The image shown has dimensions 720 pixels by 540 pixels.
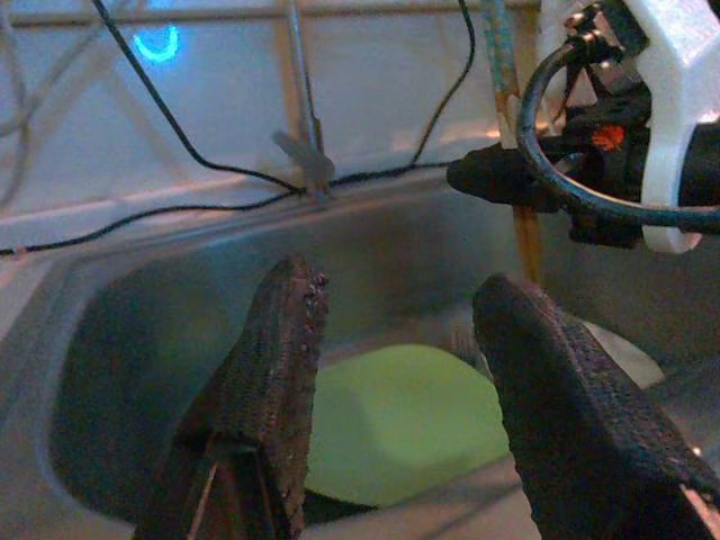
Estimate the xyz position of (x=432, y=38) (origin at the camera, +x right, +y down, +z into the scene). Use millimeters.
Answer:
(87, -299, 577)

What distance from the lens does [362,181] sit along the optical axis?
57.2 cm

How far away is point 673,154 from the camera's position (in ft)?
0.518

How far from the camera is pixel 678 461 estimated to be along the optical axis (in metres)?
0.057

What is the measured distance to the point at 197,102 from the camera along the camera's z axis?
466 millimetres

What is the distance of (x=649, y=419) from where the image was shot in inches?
2.43

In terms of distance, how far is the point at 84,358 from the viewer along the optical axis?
0.270 meters

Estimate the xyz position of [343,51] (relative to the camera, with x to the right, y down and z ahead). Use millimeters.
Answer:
(-24, -261, 531)

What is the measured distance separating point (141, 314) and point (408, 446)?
0.244 metres

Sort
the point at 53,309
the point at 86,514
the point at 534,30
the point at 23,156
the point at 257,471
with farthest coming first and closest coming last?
the point at 534,30, the point at 23,156, the point at 53,309, the point at 86,514, the point at 257,471

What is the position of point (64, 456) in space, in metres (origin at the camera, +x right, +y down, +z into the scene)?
(-0.120, 0.073, 0.181)

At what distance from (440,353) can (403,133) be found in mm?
292

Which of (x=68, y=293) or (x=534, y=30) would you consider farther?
(x=534, y=30)

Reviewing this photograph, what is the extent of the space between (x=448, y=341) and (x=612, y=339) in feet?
0.549

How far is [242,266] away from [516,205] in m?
0.288

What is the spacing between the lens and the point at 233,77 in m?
0.474

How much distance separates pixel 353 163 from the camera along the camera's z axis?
1.891 feet

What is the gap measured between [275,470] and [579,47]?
18.7 centimetres

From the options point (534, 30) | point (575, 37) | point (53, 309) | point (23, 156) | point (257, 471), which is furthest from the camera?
point (534, 30)

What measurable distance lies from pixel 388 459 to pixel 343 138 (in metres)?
0.378

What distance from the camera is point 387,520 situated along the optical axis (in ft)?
0.387

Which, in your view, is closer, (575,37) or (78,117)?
(575,37)
